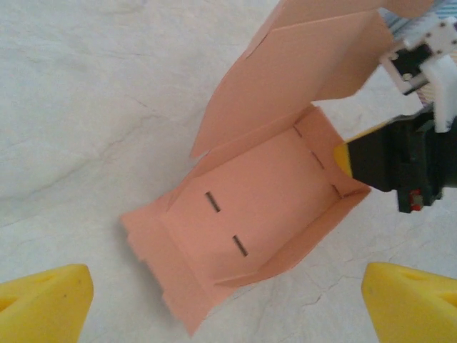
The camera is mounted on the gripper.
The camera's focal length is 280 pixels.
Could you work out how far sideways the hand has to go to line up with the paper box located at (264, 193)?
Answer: About 4.0 centimeters to the right, I think.
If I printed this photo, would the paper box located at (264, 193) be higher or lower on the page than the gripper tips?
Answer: In the photo, the paper box located at (264, 193) appears higher than the gripper tips.
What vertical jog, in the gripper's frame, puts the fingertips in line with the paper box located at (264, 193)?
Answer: Shift 7.1 centimeters down.
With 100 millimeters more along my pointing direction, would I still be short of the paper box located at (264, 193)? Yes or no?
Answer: Yes
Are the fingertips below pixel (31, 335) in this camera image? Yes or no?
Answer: No.
